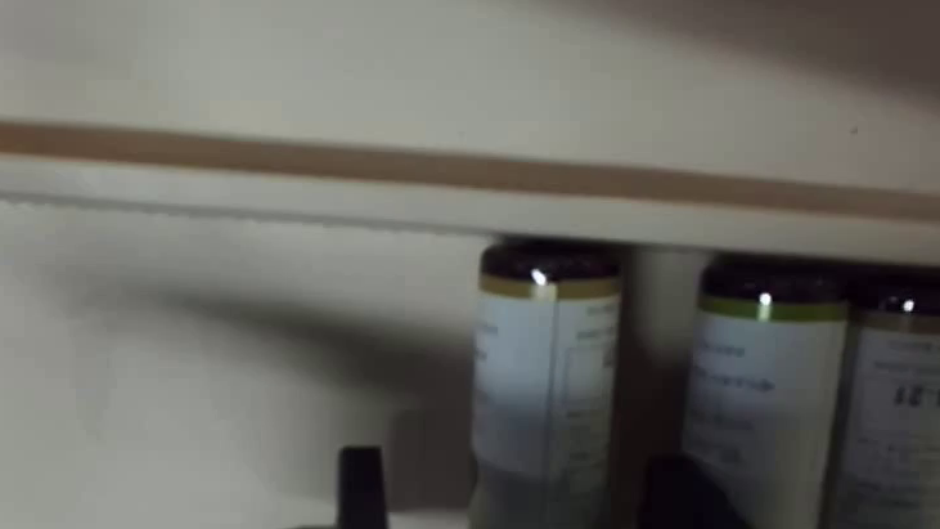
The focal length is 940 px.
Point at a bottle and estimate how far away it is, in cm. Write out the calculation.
Pixel: (548, 411)
Opposite edges: (473, 460), (608, 468)
Size in the image = √((608 − 473)² + (468 − 460)²) = 135 px
Actual size ≈ 2.4 cm
Depth = focal length × actual size ÷ size in the image = 940 × 2.4 ÷ 135 = 16.7 cm
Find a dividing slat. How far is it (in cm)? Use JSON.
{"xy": [291, 200], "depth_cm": 16.2}
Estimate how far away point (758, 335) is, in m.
0.158
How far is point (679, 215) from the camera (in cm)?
15.8
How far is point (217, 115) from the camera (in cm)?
16.7
